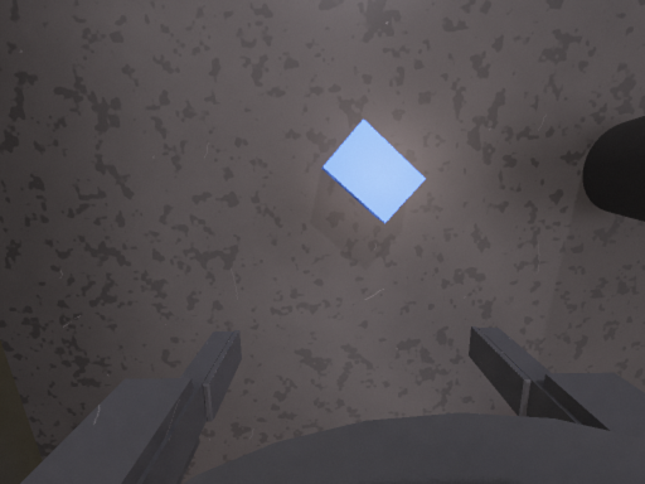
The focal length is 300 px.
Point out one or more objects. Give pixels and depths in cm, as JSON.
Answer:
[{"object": "block", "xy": [373, 172], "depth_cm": 17.7}]

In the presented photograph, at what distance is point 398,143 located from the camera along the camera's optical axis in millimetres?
201

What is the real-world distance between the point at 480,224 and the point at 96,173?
0.27 metres

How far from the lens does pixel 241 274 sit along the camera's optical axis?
0.22 meters

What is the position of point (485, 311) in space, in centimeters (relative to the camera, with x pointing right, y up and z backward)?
(12.6, -5.4, -23.0)

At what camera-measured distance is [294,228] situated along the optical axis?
212 millimetres

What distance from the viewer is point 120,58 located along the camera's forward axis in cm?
18.6

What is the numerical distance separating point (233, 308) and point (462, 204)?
0.18 meters

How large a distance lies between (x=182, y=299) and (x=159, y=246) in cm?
4.2

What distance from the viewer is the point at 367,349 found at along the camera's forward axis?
0.768 feet

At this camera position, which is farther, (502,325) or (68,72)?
(502,325)

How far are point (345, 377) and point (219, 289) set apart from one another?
0.399 ft

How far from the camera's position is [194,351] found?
0.754 feet

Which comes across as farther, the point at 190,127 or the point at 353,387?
the point at 353,387

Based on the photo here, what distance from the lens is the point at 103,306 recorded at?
0.722 feet

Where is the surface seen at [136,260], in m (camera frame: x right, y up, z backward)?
(-0.133, -0.013, -0.213)

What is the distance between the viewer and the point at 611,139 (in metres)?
0.19
